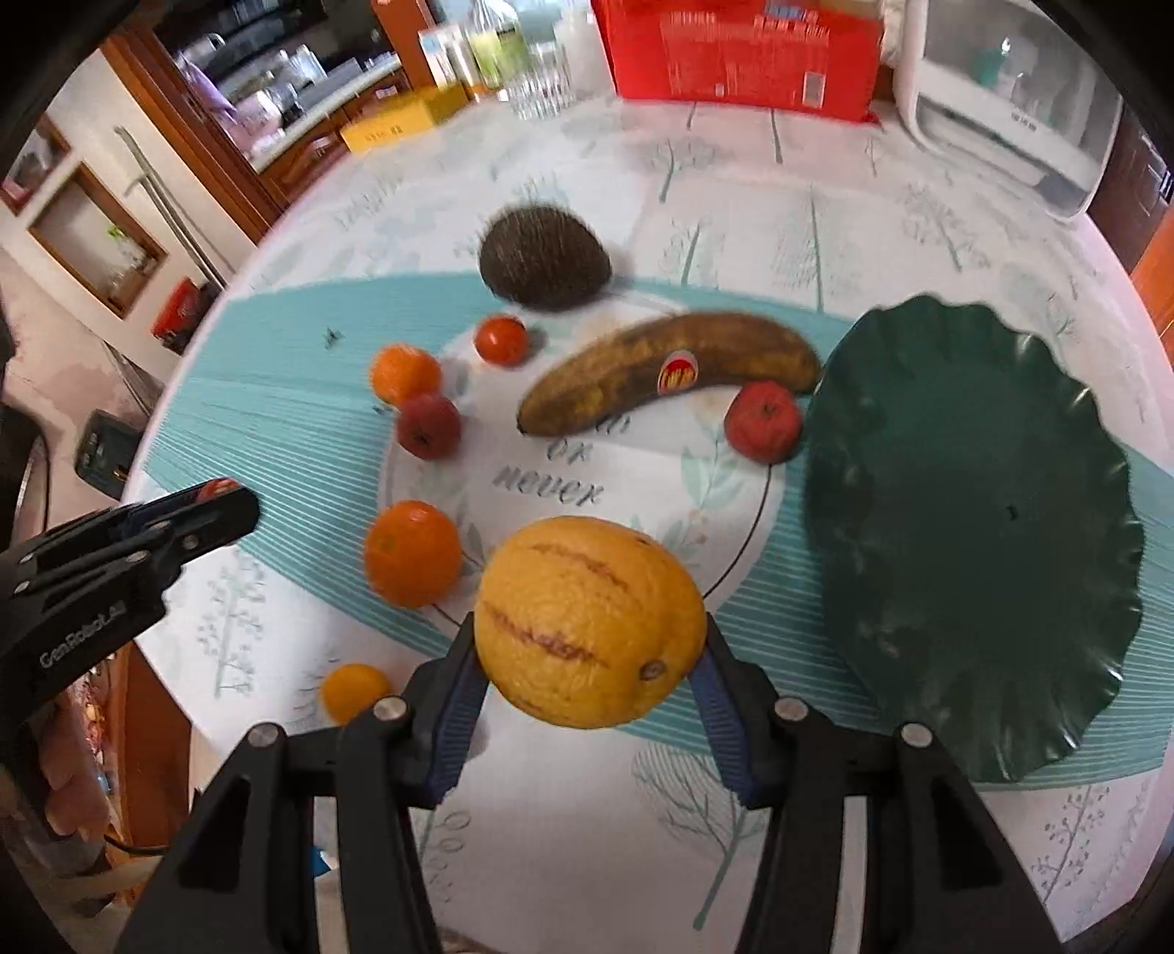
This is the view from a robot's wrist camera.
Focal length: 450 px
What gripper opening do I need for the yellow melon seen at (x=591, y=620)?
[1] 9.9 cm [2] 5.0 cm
2
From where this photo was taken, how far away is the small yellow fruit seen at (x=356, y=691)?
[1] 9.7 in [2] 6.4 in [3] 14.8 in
2
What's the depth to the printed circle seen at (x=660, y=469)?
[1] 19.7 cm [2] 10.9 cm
1
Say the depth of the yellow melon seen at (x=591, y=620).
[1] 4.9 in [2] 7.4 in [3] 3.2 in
3
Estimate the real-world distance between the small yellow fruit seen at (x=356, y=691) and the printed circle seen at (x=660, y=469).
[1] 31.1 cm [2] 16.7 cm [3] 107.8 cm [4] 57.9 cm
2
